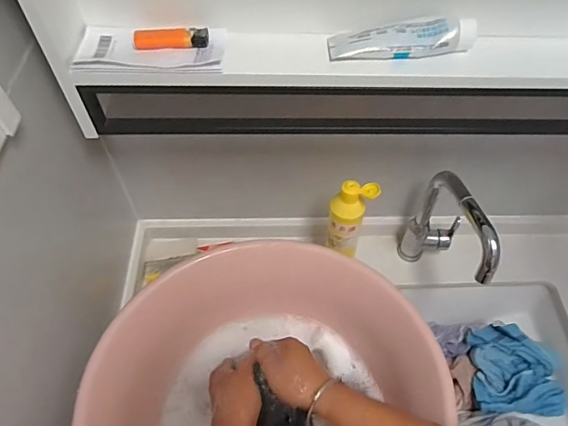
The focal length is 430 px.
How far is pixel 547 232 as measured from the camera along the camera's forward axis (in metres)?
0.779

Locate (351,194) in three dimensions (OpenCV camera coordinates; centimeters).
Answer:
(9.8, -2.2, 61.9)

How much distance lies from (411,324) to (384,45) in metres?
0.335

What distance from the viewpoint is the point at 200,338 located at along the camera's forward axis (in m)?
0.647

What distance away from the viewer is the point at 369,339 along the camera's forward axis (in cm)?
60.7

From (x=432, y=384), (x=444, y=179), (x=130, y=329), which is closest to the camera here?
(x=432, y=384)

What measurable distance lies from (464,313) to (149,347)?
25.22 inches

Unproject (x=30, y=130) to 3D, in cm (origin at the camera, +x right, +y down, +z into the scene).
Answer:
(-26.8, -8.4, 49.4)

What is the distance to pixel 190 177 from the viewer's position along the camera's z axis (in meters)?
0.903

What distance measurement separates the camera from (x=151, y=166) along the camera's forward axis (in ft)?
2.902

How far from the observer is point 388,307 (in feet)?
1.860

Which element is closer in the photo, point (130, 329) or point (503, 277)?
point (130, 329)

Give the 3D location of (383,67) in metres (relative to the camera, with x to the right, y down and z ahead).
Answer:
(0.115, -0.161, 0.512)

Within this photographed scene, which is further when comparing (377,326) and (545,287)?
(545,287)

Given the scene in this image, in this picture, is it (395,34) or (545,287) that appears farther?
(545,287)

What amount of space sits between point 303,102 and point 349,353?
44.1 centimetres

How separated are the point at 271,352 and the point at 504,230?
0.570 meters

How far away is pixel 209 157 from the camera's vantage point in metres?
0.898

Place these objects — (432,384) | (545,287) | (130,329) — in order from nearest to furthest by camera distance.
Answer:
(432,384), (130,329), (545,287)

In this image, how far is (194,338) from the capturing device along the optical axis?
2.100ft

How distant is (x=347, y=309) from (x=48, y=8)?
1.604 ft

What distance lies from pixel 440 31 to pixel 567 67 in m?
0.175

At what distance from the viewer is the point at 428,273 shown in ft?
2.654
